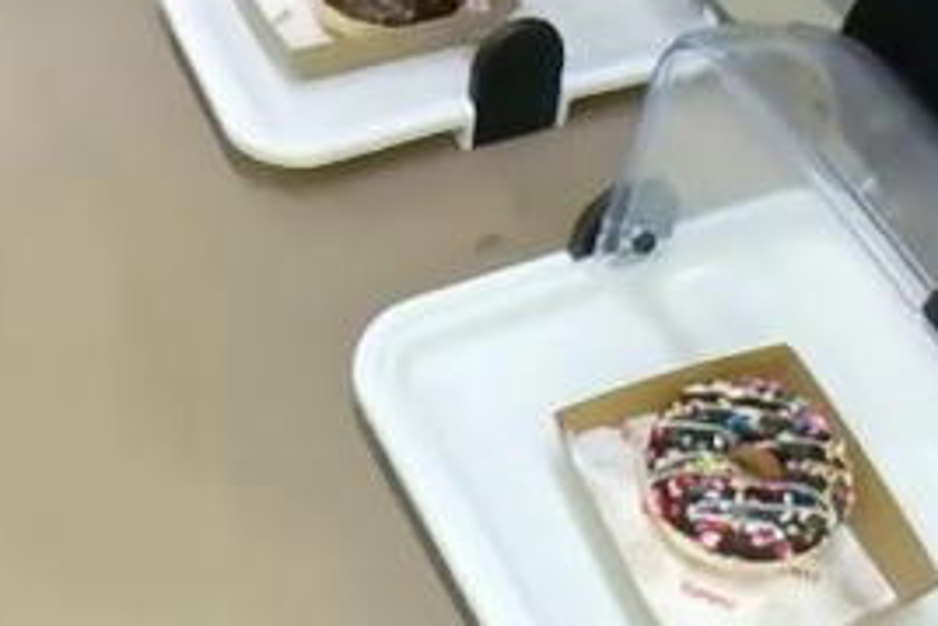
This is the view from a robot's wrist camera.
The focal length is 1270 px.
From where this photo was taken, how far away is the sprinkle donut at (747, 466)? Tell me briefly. From the viewpoint of this photo, the sprinkle donut at (747, 466) is 55.0 centimetres away.
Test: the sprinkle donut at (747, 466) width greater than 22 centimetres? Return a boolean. false
